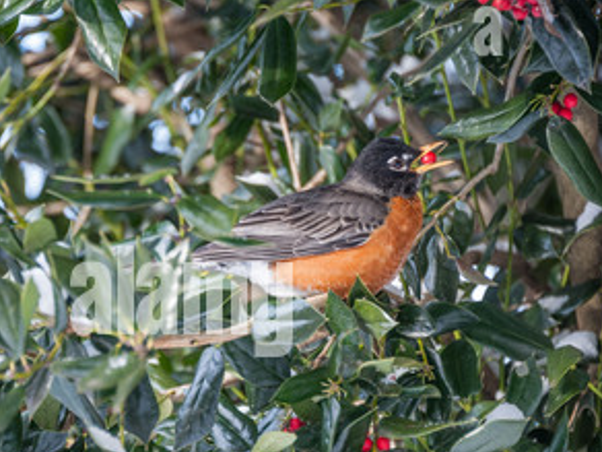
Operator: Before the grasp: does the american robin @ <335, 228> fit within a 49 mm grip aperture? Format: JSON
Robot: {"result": false}
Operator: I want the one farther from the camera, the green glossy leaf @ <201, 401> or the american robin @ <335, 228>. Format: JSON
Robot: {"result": "american robin"}
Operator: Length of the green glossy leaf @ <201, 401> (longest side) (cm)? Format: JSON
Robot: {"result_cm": 6.9}
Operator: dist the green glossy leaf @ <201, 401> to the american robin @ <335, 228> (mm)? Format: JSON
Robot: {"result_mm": 255}
